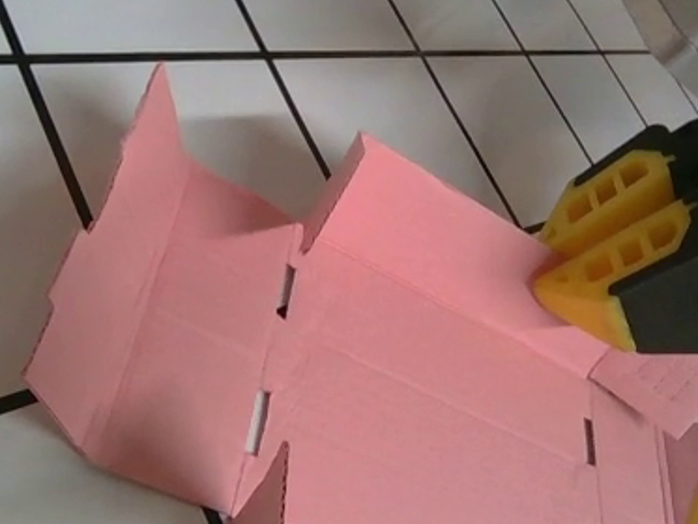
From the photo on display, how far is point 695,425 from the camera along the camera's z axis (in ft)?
1.096

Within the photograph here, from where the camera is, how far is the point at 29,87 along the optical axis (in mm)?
216

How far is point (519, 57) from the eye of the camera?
425 mm

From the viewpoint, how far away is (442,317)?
277mm

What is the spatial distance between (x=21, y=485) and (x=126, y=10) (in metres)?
0.165

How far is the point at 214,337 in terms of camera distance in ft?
0.702

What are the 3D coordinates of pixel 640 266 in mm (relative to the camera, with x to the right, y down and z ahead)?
(96, 1, 249)

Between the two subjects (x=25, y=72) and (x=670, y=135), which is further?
(x=670, y=135)

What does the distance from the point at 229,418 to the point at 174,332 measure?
2.8 cm

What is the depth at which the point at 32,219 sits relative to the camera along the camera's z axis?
7.80 inches

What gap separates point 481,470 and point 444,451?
17mm

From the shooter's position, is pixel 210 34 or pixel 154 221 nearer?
pixel 154 221

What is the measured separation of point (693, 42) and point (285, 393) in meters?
0.149

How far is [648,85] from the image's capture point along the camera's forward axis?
0.529 metres

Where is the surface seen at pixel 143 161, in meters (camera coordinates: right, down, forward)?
(-0.055, -0.027, 0.194)

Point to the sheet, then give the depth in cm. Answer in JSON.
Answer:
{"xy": [446, 425], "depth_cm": 25.4}

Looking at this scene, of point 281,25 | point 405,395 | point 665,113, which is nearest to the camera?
point 405,395

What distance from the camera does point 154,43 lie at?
0.255 m
